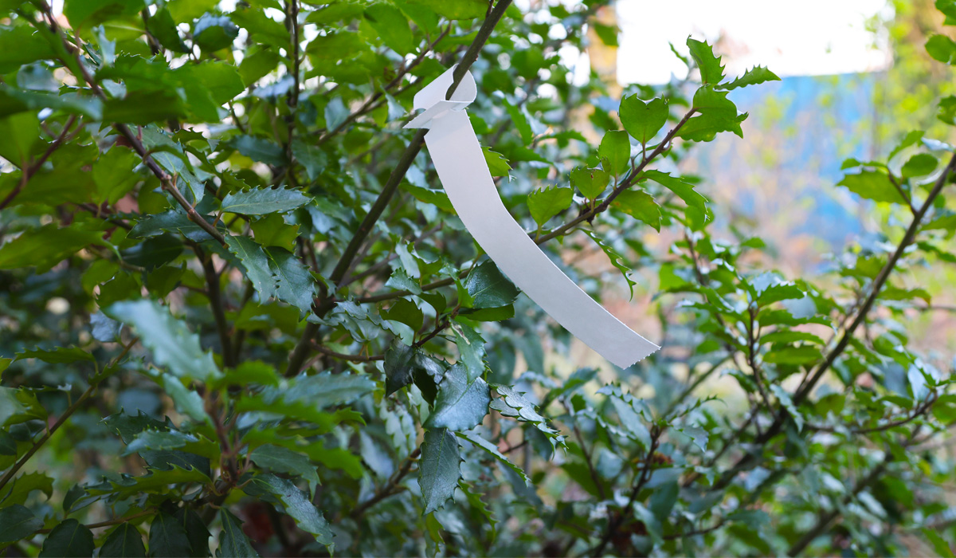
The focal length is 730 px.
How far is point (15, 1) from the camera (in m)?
0.34
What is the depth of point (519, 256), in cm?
39.1
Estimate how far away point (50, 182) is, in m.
0.35
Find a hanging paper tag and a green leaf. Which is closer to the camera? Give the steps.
Hanging paper tag: at (506, 230), depth ≈ 39.0 cm
Green leaf: at (166, 339), depth ≈ 27.9 cm
Depths: 27.9 < 39.0
Answer: green leaf
